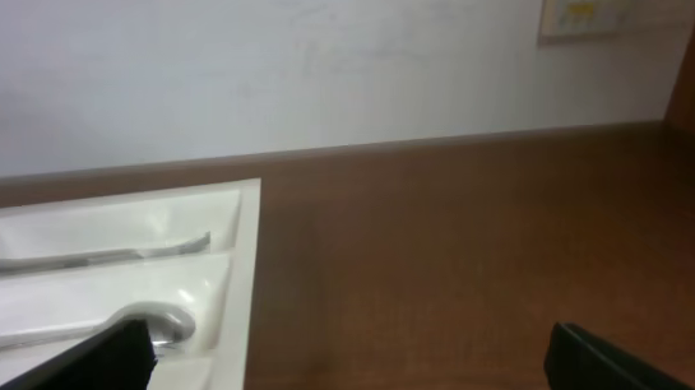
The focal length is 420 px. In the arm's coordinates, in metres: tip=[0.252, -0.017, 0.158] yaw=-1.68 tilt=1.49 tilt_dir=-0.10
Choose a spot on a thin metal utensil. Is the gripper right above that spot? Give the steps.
Thin metal utensil: pixel (4, 265)
Spot straight below the gripper: below the image
Offset right in the image: about -0.330 m
Offset up in the image: about 0.233 m
Image right, in the arm's axes = (cos(yaw), sin(yaw)) = (cos(-1.68), sin(-1.68)) = (-0.109, -0.994)
Image up, in the arm's axes = (-sin(yaw), cos(yaw)) = (0.994, -0.109)
Move = offset right * image right + offset up * image up = -0.330 * (-0.109, -0.994) + 0.233 * (0.994, -0.109) = (0.268, 0.303) m
Target = tip + move = (0.252, -0.017) + (0.268, 0.303) = (0.520, 0.286) m
Distance to move = sqrt(0.268^2 + 0.303^2) = 0.405 m
Lined up (within 0.02 m)? 0.405 >= 0.02, so no
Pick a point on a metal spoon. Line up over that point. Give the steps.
Metal spoon: pixel (171, 323)
Spot straight below the gripper: below the image
Offset right in the image: about -0.147 m
Offset up in the image: about 0.165 m
Image right, in the arm's axes = (cos(yaw), sin(yaw)) = (cos(-1.68), sin(-1.68)) = (-0.109, -0.994)
Image up, in the arm's axes = (-sin(yaw), cos(yaw)) = (0.994, -0.109)
Move = offset right * image right + offset up * image up = -0.147 * (-0.109, -0.994) + 0.165 * (0.994, -0.109) = (0.180, 0.128) m
Target = tip + move = (0.252, -0.017) + (0.180, 0.128) = (0.432, 0.111) m
Distance to move = sqrt(0.180^2 + 0.128^2) = 0.221 m
Already lined up (within 0.02 m)? 0.221 >= 0.02, so no
